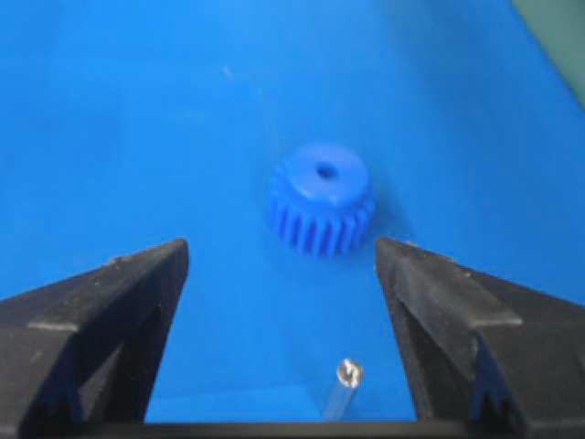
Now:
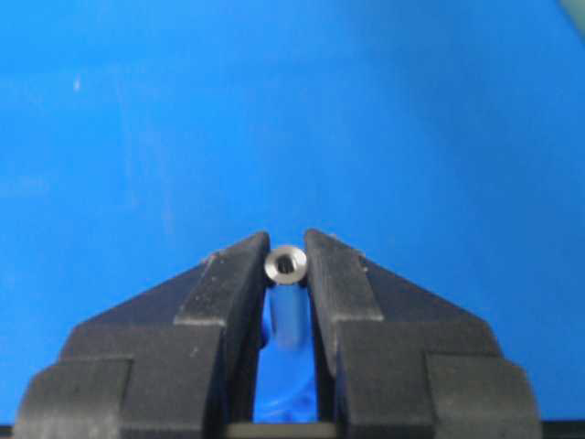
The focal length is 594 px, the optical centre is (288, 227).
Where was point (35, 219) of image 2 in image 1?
[195, 135]
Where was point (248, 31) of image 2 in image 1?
[327, 55]
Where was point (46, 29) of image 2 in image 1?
[204, 44]
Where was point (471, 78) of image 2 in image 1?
[472, 92]
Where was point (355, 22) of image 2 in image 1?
[397, 56]
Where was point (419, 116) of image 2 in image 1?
[435, 109]
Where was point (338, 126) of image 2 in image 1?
[382, 109]
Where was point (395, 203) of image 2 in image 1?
[415, 151]
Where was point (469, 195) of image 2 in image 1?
[464, 152]
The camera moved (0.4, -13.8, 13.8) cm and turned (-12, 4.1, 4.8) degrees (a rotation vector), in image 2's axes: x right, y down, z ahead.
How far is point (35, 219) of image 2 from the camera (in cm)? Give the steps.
In image 1: (195, 135)
Lens distortion: small
Without the rotation = (195, 135) rotated by (12, -4.1, -4.8) degrees = (131, 10)
Disparity in y = 10 - 219 = -209 px
Pixels from centre = 10 - 227 = -217 px
Depth = (focal length * move down - pixels from centre * move ahead) / disparity = (594 * (-13.8) - (-217) * 13.8) / (-209) = (-8197.2 - (-2994.6)) / (-209) = -5202.6 / (-209) = 24.9 cm
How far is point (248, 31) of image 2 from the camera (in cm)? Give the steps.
In image 1: (327, 55)
Lens distortion: small
Without the rotation = (327, 55) rotated by (12, -4.1, -4.8) degrees = (265, -92)
Disparity in y = -92 - 31 = -123 px
Pixels from centre = -92 - 227 = -319 px
Depth = (focal length * move down - pixels from centre * move ahead) / disparity = (594 * (-13.8) - (-319) * 13.8) / (-123) = (-8197.2 - (-4402.2)) / (-123) = -3795 / (-123) = 30.9 cm
